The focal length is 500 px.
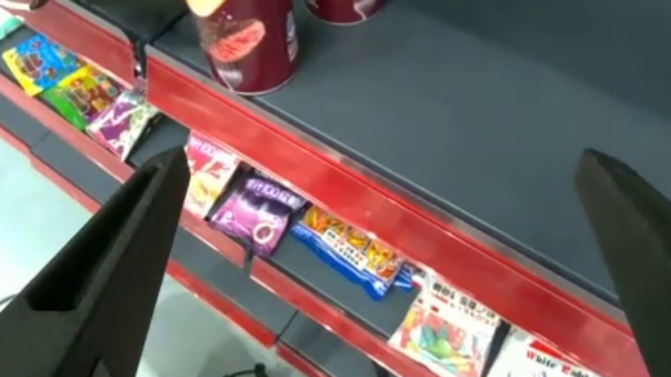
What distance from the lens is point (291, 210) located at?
2.524ft

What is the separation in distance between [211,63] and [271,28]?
0.176ft

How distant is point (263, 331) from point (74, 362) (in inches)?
42.82

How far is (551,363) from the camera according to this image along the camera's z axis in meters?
0.627

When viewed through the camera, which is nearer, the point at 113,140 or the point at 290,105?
the point at 290,105

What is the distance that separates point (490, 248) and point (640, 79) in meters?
0.178

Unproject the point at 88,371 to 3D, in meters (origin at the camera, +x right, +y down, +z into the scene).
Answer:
(-0.037, 0.027, 0.076)

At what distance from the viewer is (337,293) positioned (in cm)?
71.5

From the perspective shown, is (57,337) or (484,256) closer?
(57,337)

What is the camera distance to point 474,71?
1.187ft

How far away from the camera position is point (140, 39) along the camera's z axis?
39.3 cm

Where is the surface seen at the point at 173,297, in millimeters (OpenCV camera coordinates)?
(-392, 265, 1237)

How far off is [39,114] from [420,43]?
2.717 feet

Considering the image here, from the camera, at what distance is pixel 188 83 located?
373 mm

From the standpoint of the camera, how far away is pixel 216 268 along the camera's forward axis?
1171 mm

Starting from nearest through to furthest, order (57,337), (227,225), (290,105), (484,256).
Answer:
(57,337), (484,256), (290,105), (227,225)

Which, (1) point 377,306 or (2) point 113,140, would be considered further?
(2) point 113,140

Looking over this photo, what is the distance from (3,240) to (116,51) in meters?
1.197

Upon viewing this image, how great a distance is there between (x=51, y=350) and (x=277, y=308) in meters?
1.080

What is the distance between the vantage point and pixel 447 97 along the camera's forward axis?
350 millimetres

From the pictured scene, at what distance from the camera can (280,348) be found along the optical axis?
109.8 centimetres

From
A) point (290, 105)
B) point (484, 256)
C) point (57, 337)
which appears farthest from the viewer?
point (290, 105)

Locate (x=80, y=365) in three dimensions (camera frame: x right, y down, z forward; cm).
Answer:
(-3.7, 2.6, 7.4)
